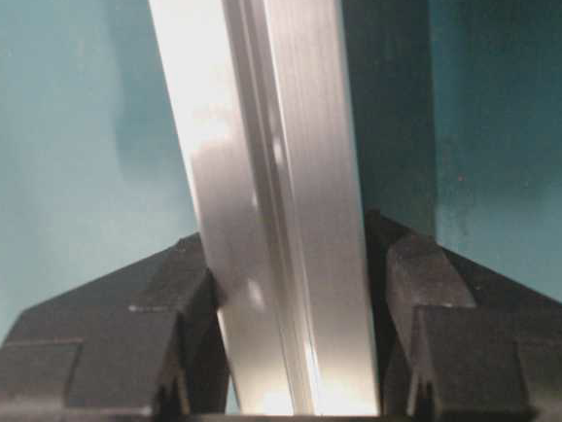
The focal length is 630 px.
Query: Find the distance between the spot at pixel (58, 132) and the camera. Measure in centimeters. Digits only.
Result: 16.2
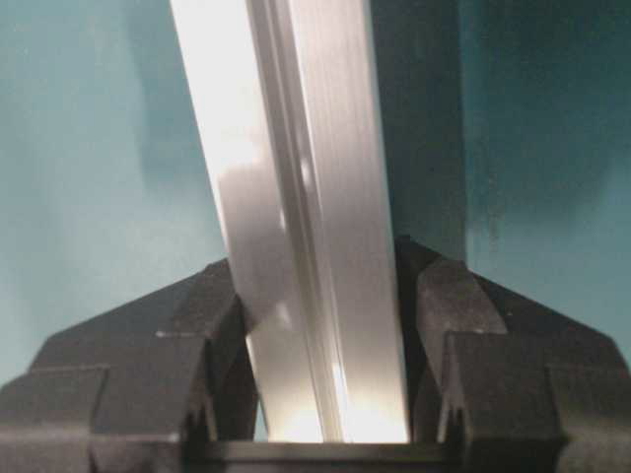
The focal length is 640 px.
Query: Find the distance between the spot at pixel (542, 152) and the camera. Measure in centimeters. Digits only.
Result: 15.7
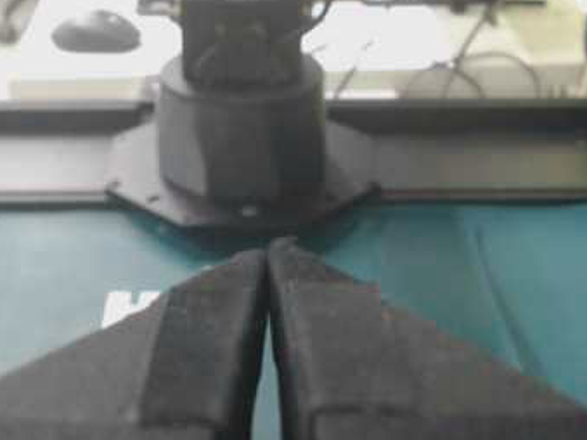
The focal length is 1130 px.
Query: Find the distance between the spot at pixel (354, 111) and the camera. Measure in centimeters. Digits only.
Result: 83.5
